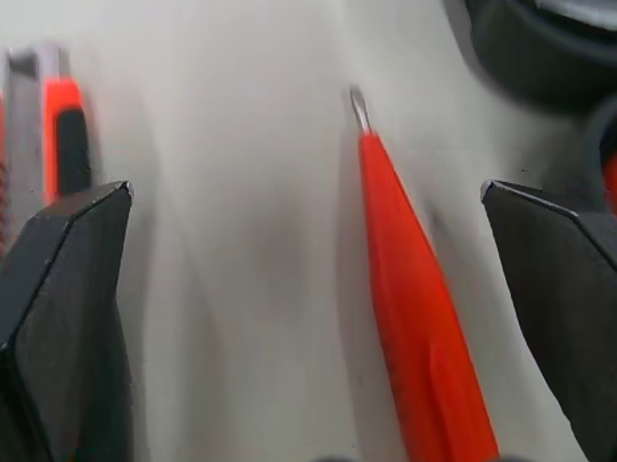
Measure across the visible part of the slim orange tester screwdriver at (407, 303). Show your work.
Real size: about 1.7 cm
Endpoints: (374, 314), (448, 291)
Size in the image = sqrt((448 - 374)^2 + (314 - 291)^2) = 77 px
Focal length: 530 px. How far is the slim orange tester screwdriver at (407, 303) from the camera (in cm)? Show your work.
Depth = focal length * real size / size in the image = 530 * 1.7 / 77 = 11.7 cm
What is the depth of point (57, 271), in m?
0.067
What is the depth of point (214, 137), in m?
0.143
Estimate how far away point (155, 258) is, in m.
0.123
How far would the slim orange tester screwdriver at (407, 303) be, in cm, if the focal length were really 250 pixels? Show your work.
Depth = focal length * real size / size in the image = 250 * 1.7 / 77 = 5.5 cm
